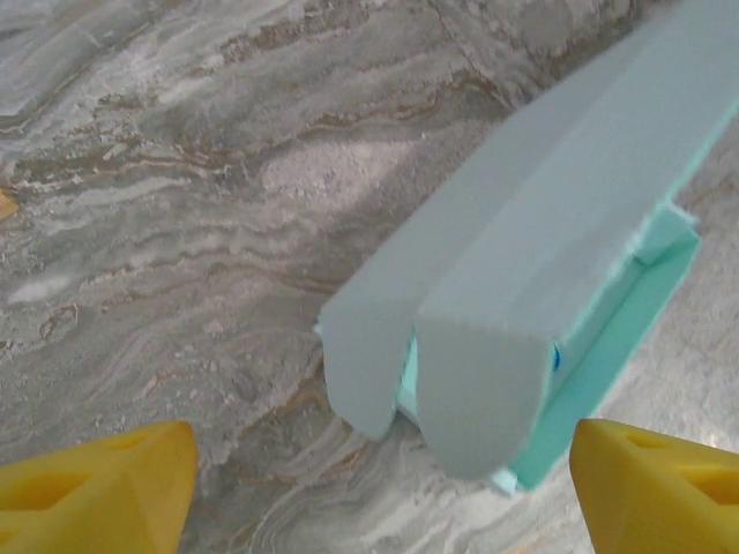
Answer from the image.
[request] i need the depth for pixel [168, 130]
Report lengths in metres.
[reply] Looks like 0.294 m.
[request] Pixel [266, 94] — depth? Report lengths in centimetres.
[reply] It's about 30.5 cm away.
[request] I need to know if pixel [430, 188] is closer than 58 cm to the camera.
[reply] Yes
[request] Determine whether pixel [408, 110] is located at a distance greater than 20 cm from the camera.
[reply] Yes
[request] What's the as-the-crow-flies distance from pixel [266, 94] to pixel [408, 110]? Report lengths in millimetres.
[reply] Estimated: 97 mm.
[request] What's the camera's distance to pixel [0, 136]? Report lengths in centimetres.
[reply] Close to 29.5 cm.
